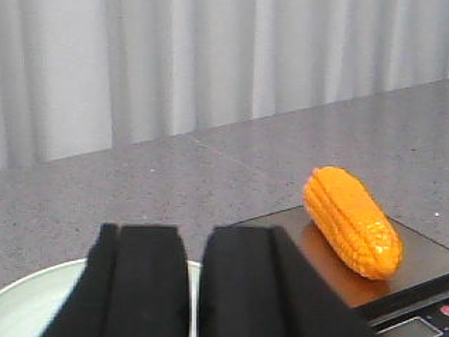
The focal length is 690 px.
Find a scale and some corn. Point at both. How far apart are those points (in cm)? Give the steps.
Scale: at (439, 313), depth ≈ 46.2 cm
Corn: at (342, 207), depth ≈ 50.2 cm
Offset in the image plane ≈ 8.5 cm
Depth offset = 50.2 - 46.2 = 4.0 cm
Straight-line distance = √(offset in the image plane² + depth offset²) = √(8.5² + 4.0²) = 9.4 cm
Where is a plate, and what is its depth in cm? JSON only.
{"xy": [0, 332], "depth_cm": 46.8}
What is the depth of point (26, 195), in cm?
73.5
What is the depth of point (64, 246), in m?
0.62
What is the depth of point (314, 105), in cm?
105.4
